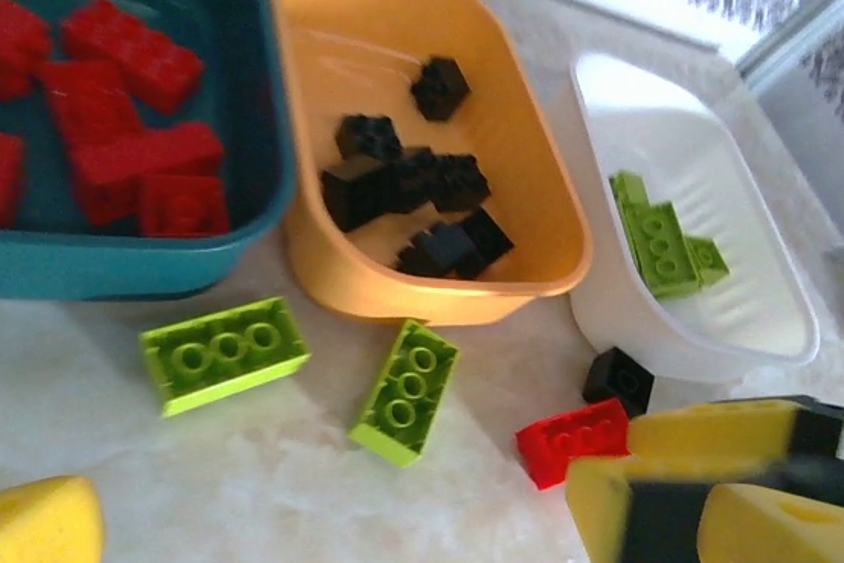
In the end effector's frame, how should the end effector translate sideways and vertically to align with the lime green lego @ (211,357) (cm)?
Left: 7.9 centimetres, then down: 6.3 centimetres
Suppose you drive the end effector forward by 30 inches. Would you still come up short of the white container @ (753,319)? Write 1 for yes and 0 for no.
0
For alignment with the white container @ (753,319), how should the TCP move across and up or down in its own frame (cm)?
Right: 24.8 centimetres, then down: 12.9 centimetres
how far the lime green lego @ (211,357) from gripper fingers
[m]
0.177 metres
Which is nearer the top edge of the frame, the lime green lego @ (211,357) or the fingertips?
The lime green lego @ (211,357)
